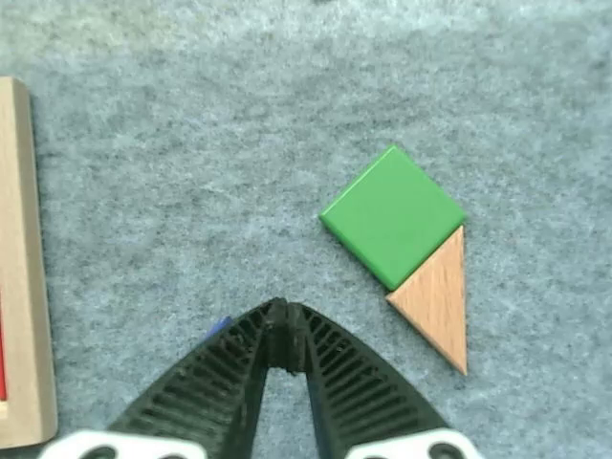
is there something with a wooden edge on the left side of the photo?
yes, on the left edge
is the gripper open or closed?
it looks closed, with the fingertips together.
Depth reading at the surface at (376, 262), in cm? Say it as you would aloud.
Fourteen centimetres.
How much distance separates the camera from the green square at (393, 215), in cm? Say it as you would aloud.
Fourteen centimetres.
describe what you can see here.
a green square block and a wood-coloured triangle sit touching each other on a grey, felt-like surface. part of a wooden frame or tray with a bit of red inside shows at the left edge. a black ribbed gripper reaches in from the bottom, with a bit of something blue peeking out beside it.
